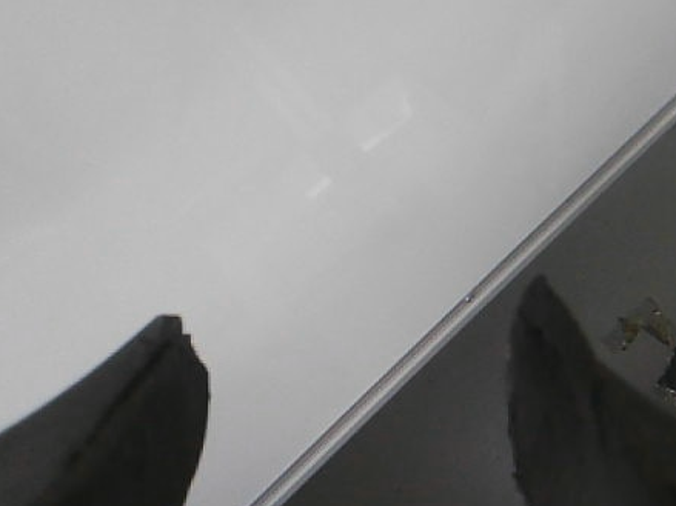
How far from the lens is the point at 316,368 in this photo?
0.43 metres

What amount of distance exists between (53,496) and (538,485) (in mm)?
67

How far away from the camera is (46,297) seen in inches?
13.27

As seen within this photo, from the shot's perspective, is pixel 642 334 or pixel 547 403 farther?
pixel 642 334

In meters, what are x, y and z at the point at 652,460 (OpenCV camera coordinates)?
(0.033, 0.022, 0.080)

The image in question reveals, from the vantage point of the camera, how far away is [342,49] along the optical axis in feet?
1.17

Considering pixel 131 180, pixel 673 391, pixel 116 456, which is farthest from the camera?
pixel 673 391

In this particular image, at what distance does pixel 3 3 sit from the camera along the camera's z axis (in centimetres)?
28.0

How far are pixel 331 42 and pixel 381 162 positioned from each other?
72mm

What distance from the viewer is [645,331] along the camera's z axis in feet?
3.67

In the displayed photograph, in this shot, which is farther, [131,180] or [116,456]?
[131,180]

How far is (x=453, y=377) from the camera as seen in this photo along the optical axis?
1.15 m

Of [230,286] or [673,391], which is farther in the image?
[673,391]

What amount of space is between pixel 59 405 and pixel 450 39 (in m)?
0.33

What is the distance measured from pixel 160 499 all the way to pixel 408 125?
0.31 m

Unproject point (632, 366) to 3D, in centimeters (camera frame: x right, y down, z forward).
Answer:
(42.7, 16.4, 110.7)

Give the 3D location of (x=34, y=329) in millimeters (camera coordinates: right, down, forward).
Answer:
(-133, 33, 341)

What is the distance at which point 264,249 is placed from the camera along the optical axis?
383 millimetres

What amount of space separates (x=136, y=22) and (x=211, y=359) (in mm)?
174

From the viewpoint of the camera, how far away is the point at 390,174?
0.40 m

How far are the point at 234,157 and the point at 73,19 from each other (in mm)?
93

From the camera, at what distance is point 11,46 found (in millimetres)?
287

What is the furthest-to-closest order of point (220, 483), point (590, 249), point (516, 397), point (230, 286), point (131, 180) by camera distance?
point (590, 249), point (220, 483), point (230, 286), point (131, 180), point (516, 397)
